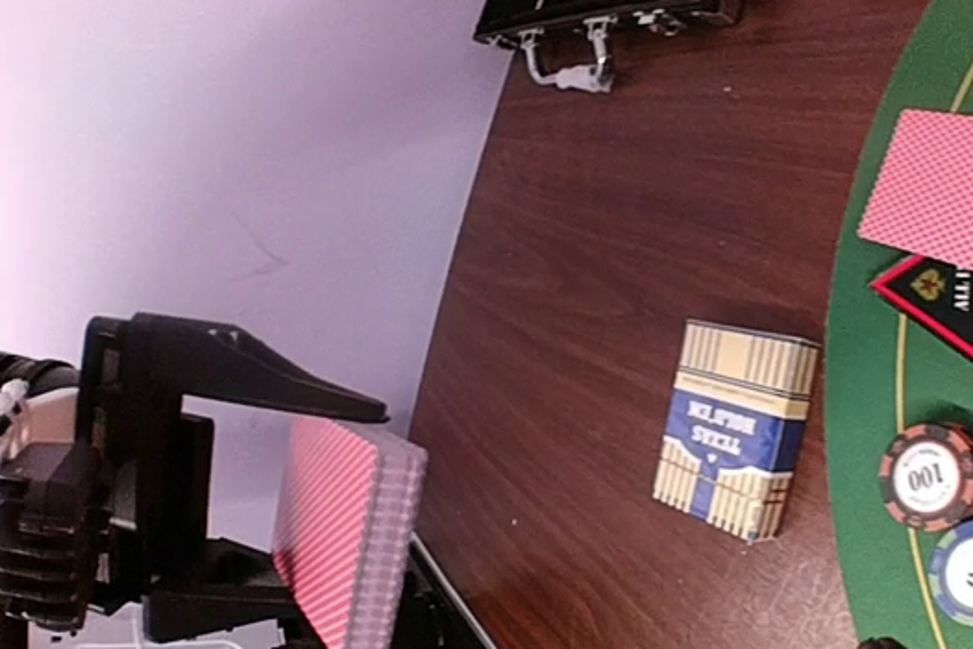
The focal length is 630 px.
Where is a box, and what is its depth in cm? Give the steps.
Location: (742, 381)
Edges: (716, 525), (754, 331)
Size in pixels = sqrt((754 - 716)^2 + (525 - 331)^2) = 198 px
Physical size ≈ 8.9 cm
Depth = focal length * physical size / size in pixels = 630 * 8.9 / 198 = 28.3 cm
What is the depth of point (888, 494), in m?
0.21
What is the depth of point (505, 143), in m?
0.51
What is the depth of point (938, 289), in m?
0.21
